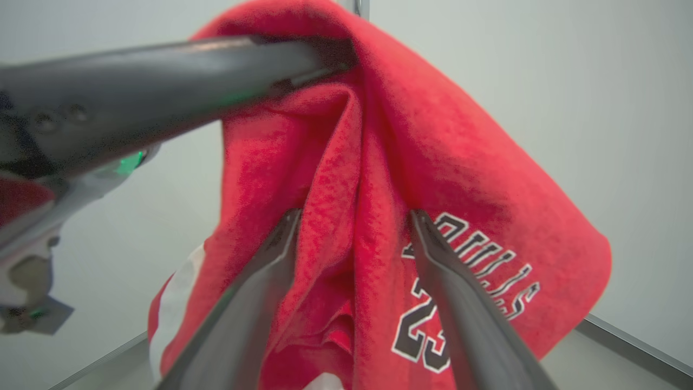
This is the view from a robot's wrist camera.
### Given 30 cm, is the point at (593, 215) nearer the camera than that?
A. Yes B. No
B

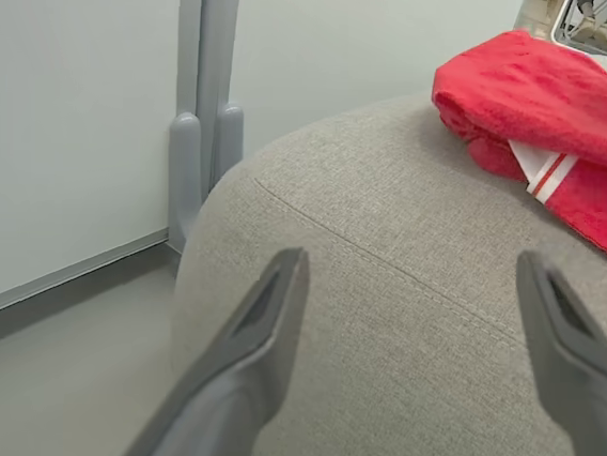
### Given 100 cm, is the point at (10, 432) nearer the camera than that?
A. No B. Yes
B

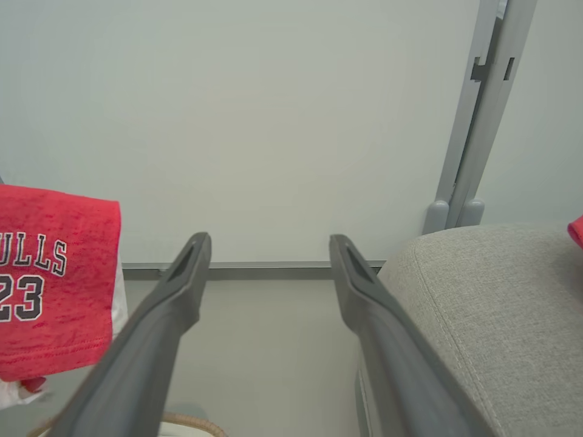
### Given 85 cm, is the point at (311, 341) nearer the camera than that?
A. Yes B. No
A

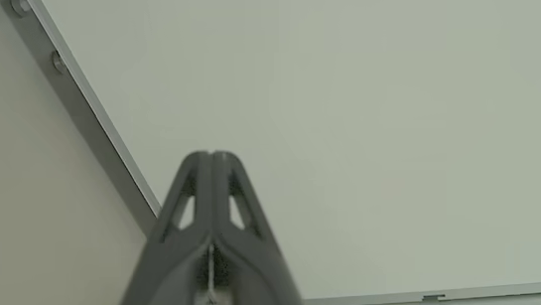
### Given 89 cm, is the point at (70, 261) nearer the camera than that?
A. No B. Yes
B

